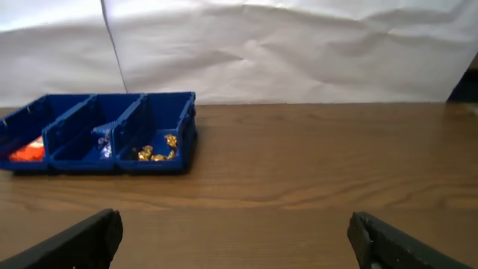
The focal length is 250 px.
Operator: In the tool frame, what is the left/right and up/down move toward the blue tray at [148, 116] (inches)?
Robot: Shift 6.8in left and 4.2in down.
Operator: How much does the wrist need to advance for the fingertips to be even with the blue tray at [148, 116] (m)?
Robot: About 0.342m.
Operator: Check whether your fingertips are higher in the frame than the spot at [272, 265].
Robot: Yes.
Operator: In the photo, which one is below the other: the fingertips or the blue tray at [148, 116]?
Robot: The fingertips appear below the blue tray at [148, 116] in the photo.
